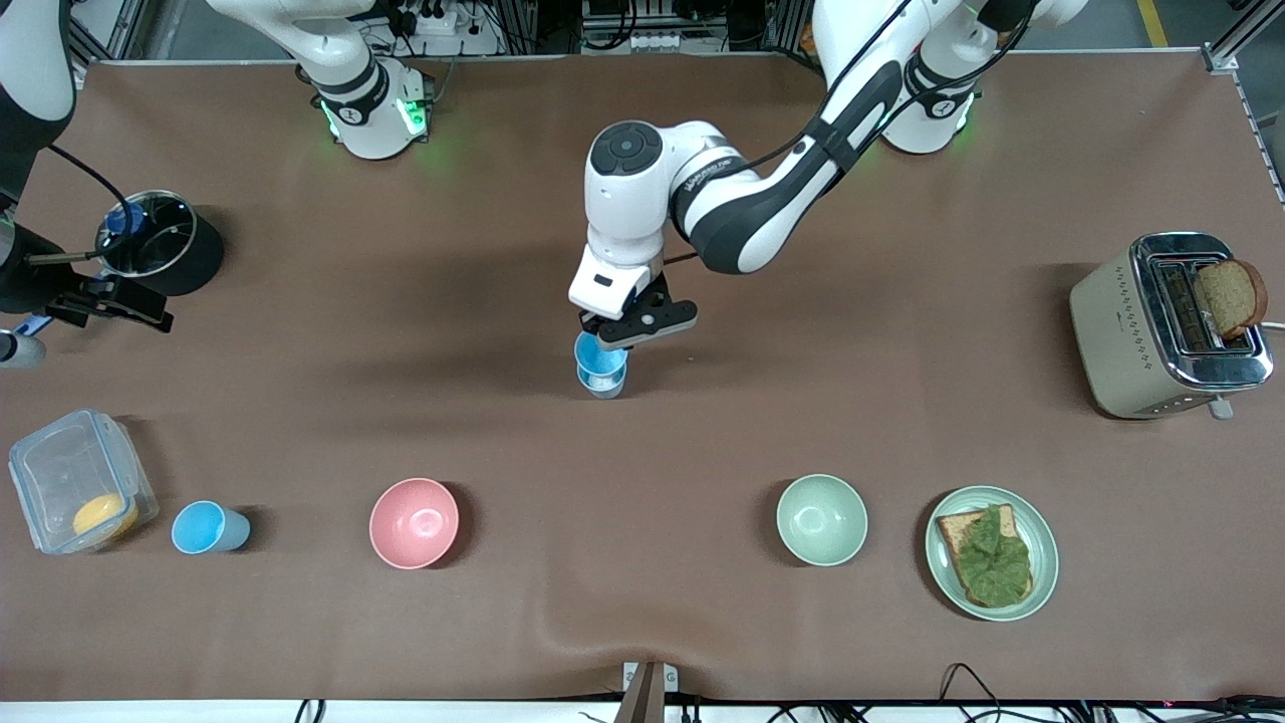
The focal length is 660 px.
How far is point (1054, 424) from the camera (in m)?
1.076
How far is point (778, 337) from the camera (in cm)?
113.6
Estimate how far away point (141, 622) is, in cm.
100.0
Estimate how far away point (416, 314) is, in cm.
116.6
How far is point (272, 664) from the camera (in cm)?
97.4
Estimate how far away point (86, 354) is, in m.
1.151
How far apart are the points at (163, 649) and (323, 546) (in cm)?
25.9
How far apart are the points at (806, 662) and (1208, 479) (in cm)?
69.9
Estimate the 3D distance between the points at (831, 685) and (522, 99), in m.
1.171
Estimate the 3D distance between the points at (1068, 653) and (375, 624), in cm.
101.7
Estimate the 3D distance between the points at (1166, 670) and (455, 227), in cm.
132.2
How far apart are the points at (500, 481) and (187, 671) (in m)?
0.518
